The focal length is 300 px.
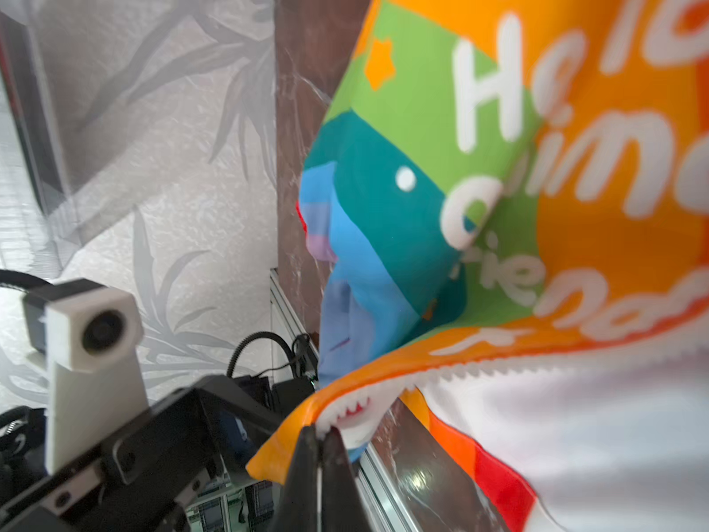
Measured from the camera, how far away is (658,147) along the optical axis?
0.09 metres

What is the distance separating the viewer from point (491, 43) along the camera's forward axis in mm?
94

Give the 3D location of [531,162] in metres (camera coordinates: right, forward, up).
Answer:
(0.061, 0.114, 0.034)

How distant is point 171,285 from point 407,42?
2.008 feet

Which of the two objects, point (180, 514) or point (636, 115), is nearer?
point (636, 115)

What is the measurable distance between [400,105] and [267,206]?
1.738ft

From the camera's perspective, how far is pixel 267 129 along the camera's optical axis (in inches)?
21.63

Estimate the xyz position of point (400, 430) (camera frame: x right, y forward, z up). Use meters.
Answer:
(0.036, 0.256, -0.128)

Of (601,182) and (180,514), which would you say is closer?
(601,182)

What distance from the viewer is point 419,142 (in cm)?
11.2

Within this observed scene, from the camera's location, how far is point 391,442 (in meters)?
0.27

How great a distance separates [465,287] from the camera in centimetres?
15.3

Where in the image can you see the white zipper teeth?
(500, 364)

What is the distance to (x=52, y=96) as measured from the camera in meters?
0.39

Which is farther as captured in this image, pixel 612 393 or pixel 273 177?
pixel 273 177

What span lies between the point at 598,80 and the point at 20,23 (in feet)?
1.97

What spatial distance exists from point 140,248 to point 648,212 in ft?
2.10

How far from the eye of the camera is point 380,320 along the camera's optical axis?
6.14 inches
